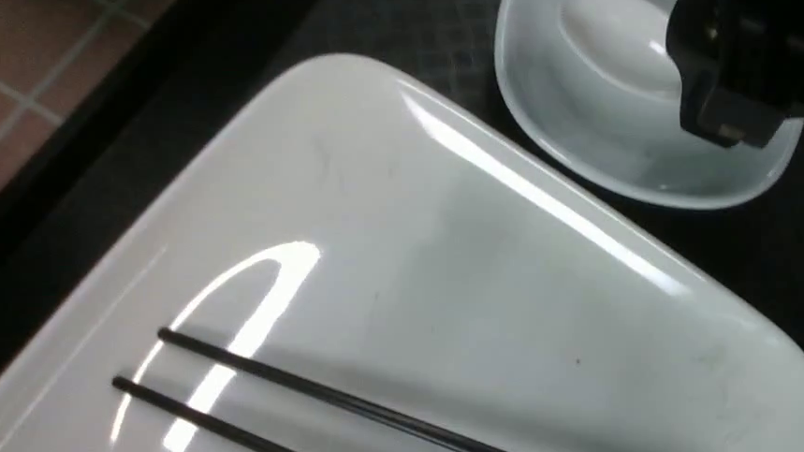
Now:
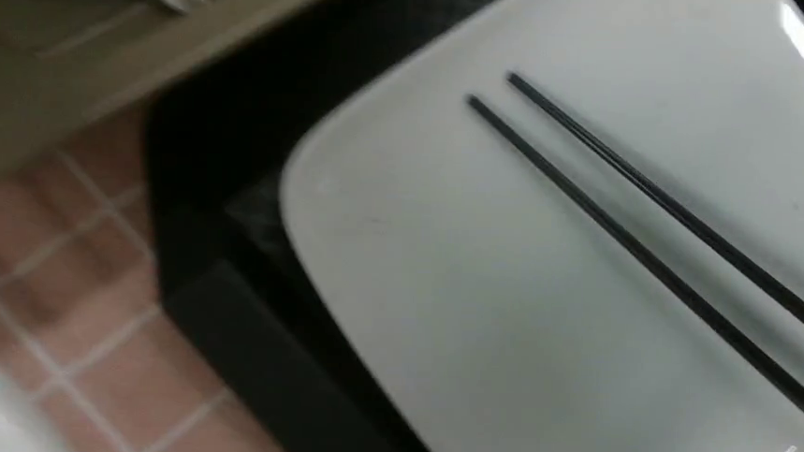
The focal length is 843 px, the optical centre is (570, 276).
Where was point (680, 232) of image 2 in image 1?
[447, 445]
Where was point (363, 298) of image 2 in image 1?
out of view
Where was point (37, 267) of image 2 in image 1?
out of view
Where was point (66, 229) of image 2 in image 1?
out of view
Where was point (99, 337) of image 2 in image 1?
out of view
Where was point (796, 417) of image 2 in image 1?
out of view
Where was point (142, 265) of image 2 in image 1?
out of view
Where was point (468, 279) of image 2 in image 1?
out of view
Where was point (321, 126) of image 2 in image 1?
out of view
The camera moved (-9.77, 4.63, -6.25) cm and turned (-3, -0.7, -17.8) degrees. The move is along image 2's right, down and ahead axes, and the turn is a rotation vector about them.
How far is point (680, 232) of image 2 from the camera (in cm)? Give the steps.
In image 1: (447, 445)
Lens distortion: small
Without the rotation = (447, 445) rotated by (3, 0.7, 17.8) degrees = (420, 356)
Disparity in x = 420 - 680 = -260 px
Pixels from centre = 420 - 570 = -150 px
Depth = (focal length · move right - pixels from centre · move ahead) / disparity = (843 · (-9.77) - (-150) · (-6.25)) / (-260) = (-8236.11 - 937.5) / (-260) = -9173.61 / (-260) = 35.3 cm
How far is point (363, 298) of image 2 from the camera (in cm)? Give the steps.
In image 1: out of view, so can't triangulate
Depth by eye ≈ 30.4 cm
